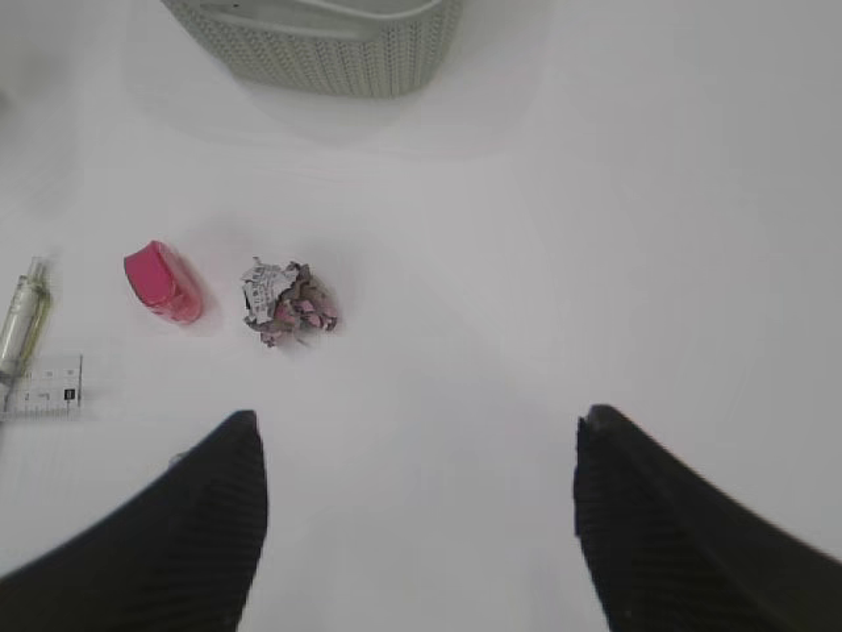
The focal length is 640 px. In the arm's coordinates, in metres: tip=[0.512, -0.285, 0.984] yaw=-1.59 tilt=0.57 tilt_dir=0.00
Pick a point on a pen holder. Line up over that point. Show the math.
Pen holder: pixel (378, 49)
Where the gripper would land: (415, 401)
Offset right in the image: about -0.016 m
Offset up in the image: about 0.156 m
Image right, in the arm's axes = (cos(yaw), sin(yaw)) = (cos(-1.59), sin(-1.59)) = (-0.019, -1.000)
Image up, in the arm's axes = (-sin(yaw), cos(yaw)) = (1.000, -0.019)
Move = offset right * image right + offset up * image up = -0.016 * (-0.019, -1.000) + 0.156 * (1.000, -0.019) = (0.156, 0.013) m
Goal = tip + move = (0.512, -0.285) + (0.156, 0.013) = (0.668, -0.272) m
Length of the move = sqrt(0.156^2 + 0.013^2) = 0.157 m
Lined up already (within 0.02 m)? 0.157 >= 0.02, so no
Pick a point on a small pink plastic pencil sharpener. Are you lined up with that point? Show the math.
Small pink plastic pencil sharpener: pixel (162, 282)
Where the gripper would land: (415, 401)
Offset right in the image: about -0.115 m
Offset up in the image: about 0.056 m
Image right, in the arm's axes = (cos(yaw), sin(yaw)) = (cos(-1.59), sin(-1.59)) = (-0.019, -1.000)
Image up, in the arm's axes = (-sin(yaw), cos(yaw)) = (1.000, -0.019)
Move = offset right * image right + offset up * image up = -0.115 * (-0.019, -1.000) + 0.056 * (1.000, -0.019) = (0.058, 0.114) m
Goal = tip + move = (0.512, -0.285) + (0.058, 0.114) = (0.570, -0.171) m
Length of the move = sqrt(0.058^2 + 0.114^2) = 0.128 m
Lined up (within 0.02 m)? 0.128 >= 0.02, so no
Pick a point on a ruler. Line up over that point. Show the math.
Ruler: pixel (48, 391)
Where the gripper would land: (415, 401)
Offset right in the image: about -0.175 m
Offset up in the image: about 0.008 m
Image right, in the arm's axes = (cos(yaw), sin(yaw)) = (cos(-1.59), sin(-1.59)) = (-0.019, -1.000)
Image up, in the arm's axes = (-sin(yaw), cos(yaw)) = (1.000, -0.019)
Move = offset right * image right + offset up * image up = -0.175 * (-0.019, -1.000) + 0.008 * (1.000, -0.019) = (0.011, 0.175) m
Goal = tip + move = (0.512, -0.285) + (0.011, 0.175) = (0.523, -0.110) m
Length of the move = sqrt(0.011^2 + 0.175^2) = 0.175 m
Lined up already (within 0.02 m)? 0.175 >= 0.02, so no
